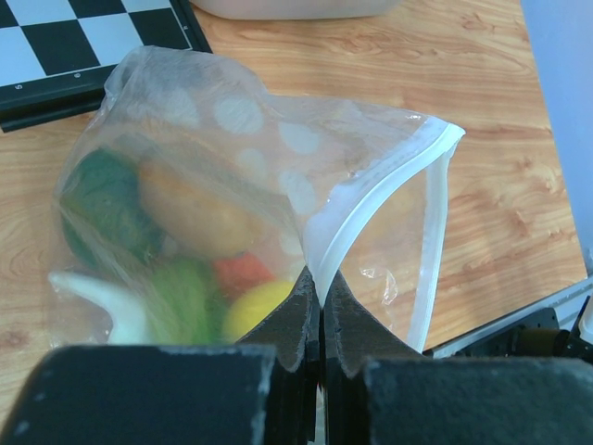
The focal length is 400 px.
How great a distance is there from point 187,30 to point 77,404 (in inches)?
13.74

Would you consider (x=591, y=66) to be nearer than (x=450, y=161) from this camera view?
No

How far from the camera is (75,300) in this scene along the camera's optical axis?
28.3cm

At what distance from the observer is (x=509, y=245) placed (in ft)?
1.776

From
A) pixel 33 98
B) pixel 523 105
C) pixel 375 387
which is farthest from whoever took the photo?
pixel 523 105

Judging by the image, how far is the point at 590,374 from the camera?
0.104ft

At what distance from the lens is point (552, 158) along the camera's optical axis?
63.8 cm

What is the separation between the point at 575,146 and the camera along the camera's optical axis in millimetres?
678

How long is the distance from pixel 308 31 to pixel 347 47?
53mm

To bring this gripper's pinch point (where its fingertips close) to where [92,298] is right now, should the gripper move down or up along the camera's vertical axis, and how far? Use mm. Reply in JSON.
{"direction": "down", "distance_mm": 33}

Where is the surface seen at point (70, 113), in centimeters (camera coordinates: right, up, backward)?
(-16.8, 8.1, -31.1)

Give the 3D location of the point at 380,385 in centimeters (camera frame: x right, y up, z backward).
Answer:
(0.7, -1.4, -3.3)

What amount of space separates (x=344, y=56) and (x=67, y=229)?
33.3 centimetres

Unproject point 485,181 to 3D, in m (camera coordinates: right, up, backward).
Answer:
(0.263, 0.057, -0.539)

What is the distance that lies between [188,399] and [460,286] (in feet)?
1.646

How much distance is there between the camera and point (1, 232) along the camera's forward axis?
0.926 ft

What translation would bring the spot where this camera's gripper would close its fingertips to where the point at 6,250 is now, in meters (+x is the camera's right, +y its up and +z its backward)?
(-0.205, 0.000, -0.133)

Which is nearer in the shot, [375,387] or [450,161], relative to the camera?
[375,387]

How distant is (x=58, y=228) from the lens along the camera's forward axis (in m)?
0.290

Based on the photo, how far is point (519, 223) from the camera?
0.561 m

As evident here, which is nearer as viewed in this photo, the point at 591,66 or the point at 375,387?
the point at 375,387

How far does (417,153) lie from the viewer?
0.129 metres

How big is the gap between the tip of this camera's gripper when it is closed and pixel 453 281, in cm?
37.9

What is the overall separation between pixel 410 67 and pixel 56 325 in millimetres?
467

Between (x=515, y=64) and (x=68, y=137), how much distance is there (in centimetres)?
64.8

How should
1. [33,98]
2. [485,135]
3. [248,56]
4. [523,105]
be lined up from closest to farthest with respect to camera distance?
1. [33,98]
2. [248,56]
3. [485,135]
4. [523,105]

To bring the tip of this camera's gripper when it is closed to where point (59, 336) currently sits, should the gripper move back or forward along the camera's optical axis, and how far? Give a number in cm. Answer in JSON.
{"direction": "forward", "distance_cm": 13.4}
